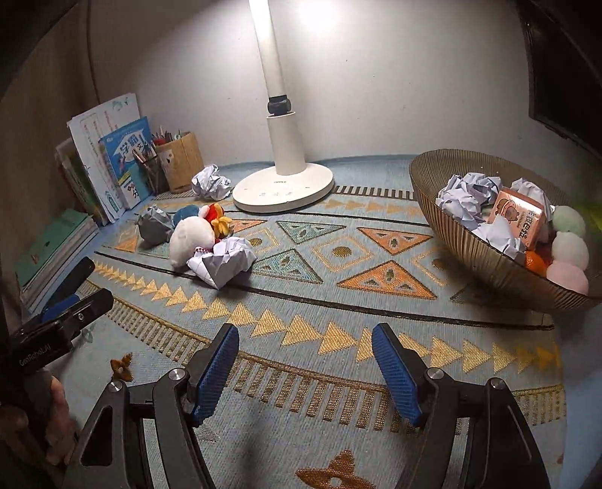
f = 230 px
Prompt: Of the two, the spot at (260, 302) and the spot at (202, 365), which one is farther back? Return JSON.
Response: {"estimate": "spot at (260, 302)"}

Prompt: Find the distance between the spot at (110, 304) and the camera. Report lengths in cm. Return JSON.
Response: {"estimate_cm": 13.6}

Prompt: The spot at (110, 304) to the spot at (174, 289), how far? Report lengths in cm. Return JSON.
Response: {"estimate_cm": 8.7}

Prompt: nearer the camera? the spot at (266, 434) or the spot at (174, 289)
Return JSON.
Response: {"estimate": "spot at (266, 434)"}

